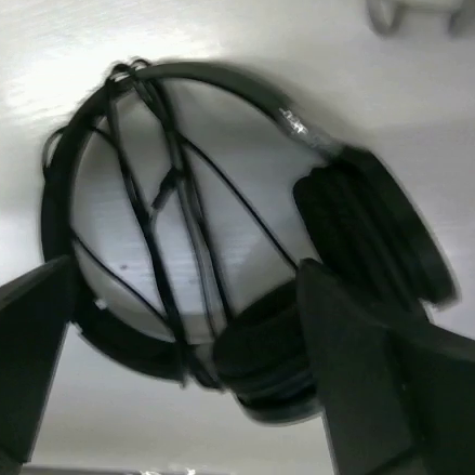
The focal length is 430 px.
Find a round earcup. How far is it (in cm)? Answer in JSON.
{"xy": [260, 353], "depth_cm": 15.8}
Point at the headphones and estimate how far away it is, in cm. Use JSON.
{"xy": [370, 236], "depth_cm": 13.3}
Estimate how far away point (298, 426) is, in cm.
23.9
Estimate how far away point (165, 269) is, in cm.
22.5
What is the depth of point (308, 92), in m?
0.18
